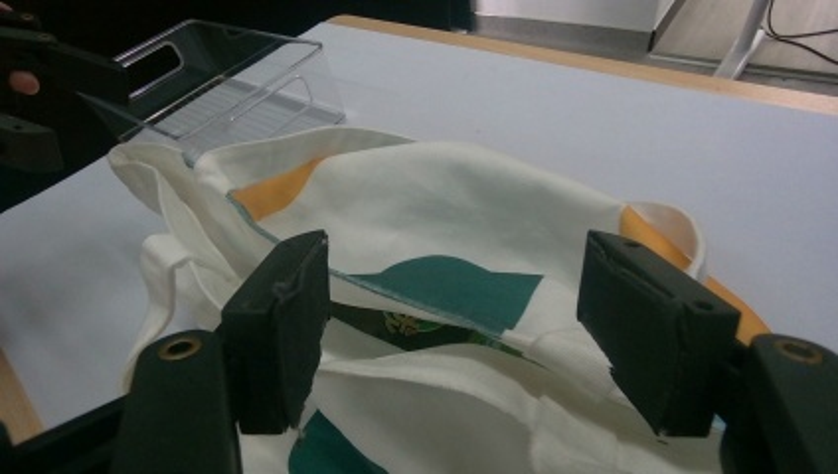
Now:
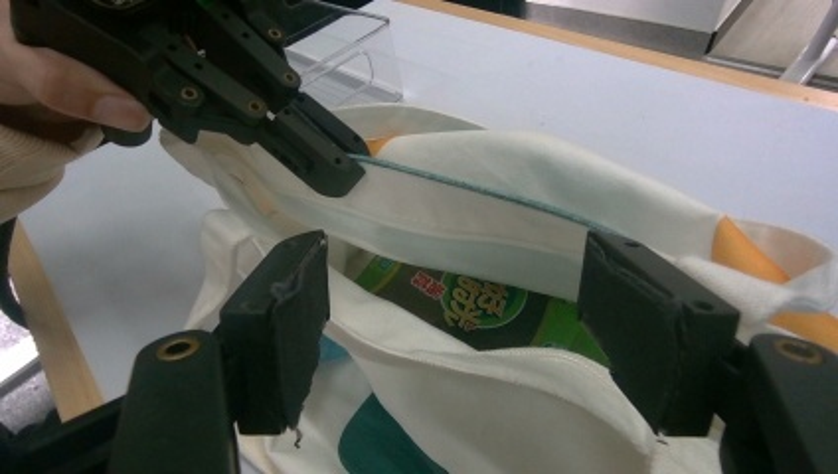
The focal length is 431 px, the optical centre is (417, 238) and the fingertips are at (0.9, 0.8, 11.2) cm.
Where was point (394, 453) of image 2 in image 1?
[342, 462]
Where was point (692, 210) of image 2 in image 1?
[599, 202]
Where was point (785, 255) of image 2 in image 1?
[679, 236]
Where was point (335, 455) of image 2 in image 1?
[284, 468]
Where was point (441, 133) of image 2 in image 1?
[370, 150]
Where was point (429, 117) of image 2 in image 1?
[367, 135]
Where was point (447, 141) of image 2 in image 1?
[374, 157]
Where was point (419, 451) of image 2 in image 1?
[364, 458]
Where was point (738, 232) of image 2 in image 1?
[640, 219]
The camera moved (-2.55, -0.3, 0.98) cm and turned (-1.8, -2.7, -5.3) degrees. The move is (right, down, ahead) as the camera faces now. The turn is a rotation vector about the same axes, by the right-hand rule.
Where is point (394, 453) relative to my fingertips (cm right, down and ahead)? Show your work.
Same point in image 1: (342, 462)
Lens distortion: small
With the camera's turn undone = (342, 462) rotated by (1.8, 2.7, 5.3) degrees = (345, 437)
Disparity in x = 345 - 394 = -49 px
Pixels from centre = 345 - 417 = -72 px
Depth = (focal length · move right - pixels from centre · move ahead) / disparity = (431 · (-2.55) - (-72) · 0.98) / (-49) = (-1099.05 - (-70.56)) / (-49) = -1028.49 / (-49) = 21.0 cm
Right of the camera = (x - centre x) · depth / focal length = (394 - 417) · 21.0 / 431 = -1.1 cm
Down from the camera = (y - centre y) · depth / focal length = (453 - 238) · 21.0 / 431 = 10.5 cm
Offset = (right, down, depth) - fingertips = (-1.1, 10.5, 21.0) - (0.9, 0.8, 11.2) = (-2.0, 9.7, 9.8) cm
Between the fingers? no
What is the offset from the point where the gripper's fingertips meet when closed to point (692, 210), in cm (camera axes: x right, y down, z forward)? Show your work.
Same point in image 1: (599, 202)
Lens distortion: small
With the camera's turn undone = (599, 202) rotated by (1.8, 2.7, 5.3) degrees = (627, 206)
Disparity in x = 627 - 692 = -65 px
Pixels from centre = 627 - 417 = 210 px
Depth = (focal length · move right - pixels from centre · move ahead) / disparity = (431 · (-2.55) - 210 · 0.98) / (-65) = (-1099.05 - 205.8) / (-65) = -1304.85 / (-65) = 20.1 cm
Right of the camera ≈ 13.0 cm
Down from the camera ≈ -1.3 cm
Offset = (right, down, depth) - fingertips = (13.0, -1.3, 20.1) - (0.9, 0.8, 11.2) = (12.1, -2.1, 8.9) cm
Between the fingers? no
